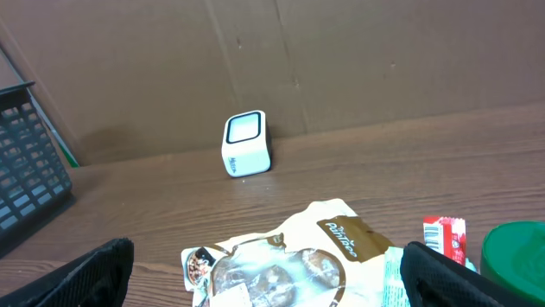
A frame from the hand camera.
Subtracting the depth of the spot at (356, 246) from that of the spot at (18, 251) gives twenty-three centimetres.
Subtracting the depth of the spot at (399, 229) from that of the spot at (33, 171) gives twenty-four centimetres.
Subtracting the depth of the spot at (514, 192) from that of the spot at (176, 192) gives twenty-four centimetres.
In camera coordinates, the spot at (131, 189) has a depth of sixty-four centimetres.
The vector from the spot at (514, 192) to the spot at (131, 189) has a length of sixty-eight centimetres.
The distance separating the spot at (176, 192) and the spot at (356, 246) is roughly thirty-nine centimetres.
